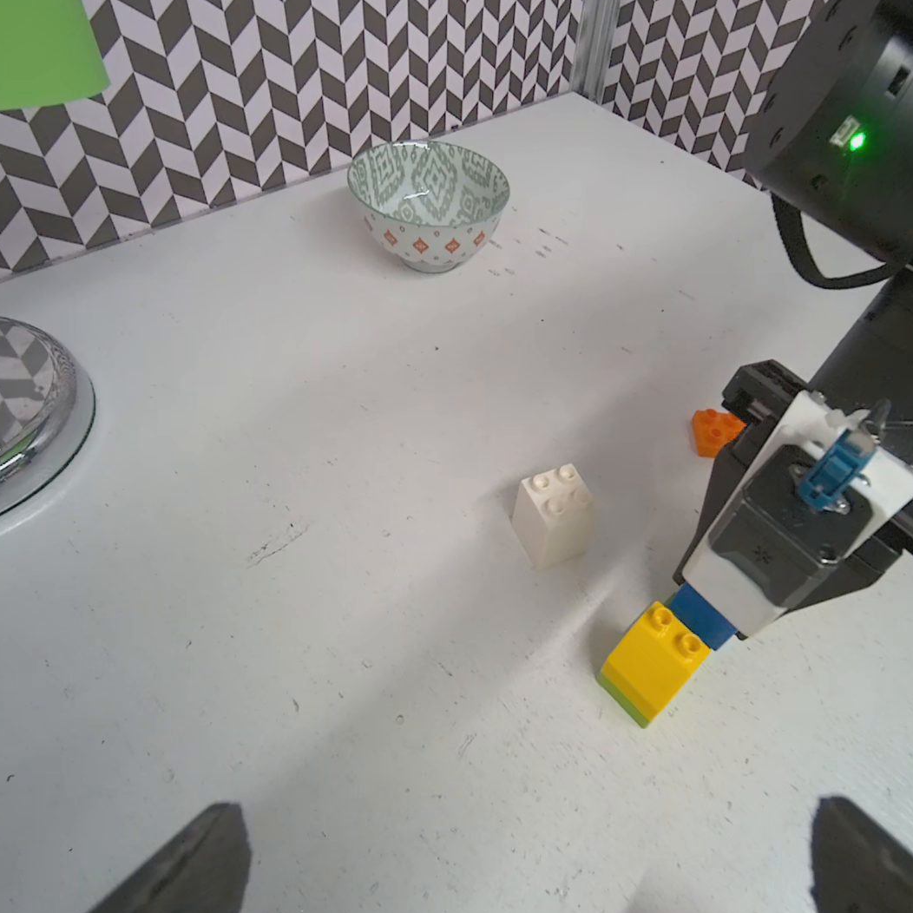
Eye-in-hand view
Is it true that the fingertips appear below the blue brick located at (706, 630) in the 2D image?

yes

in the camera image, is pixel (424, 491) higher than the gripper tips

yes

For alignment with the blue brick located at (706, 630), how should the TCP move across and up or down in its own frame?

94 millimetres to the right, then 84 millimetres down

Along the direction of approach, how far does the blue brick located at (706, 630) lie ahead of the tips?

approx. 139 millimetres

